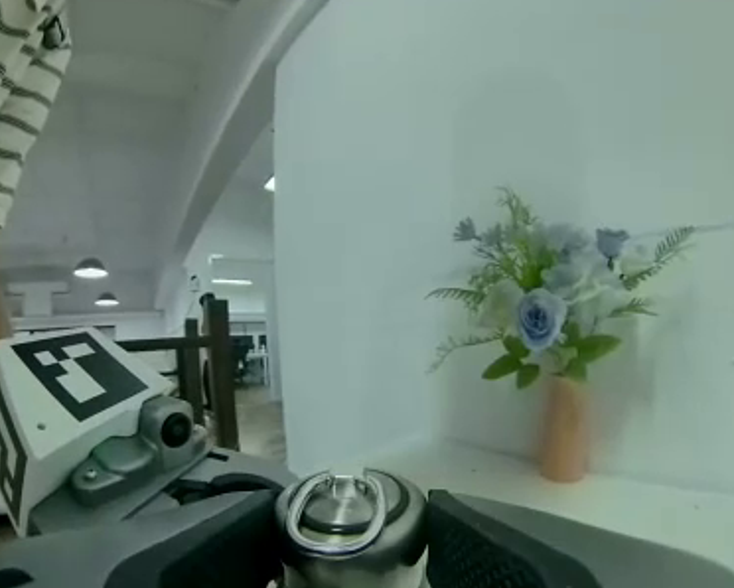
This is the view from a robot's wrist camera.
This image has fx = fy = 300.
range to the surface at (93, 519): 0.064 meters.
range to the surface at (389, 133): 0.609 meters.
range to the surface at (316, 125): 0.835 meters.
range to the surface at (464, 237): 0.294 meters.
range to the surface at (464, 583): 0.056 meters.
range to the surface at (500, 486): 0.293 meters.
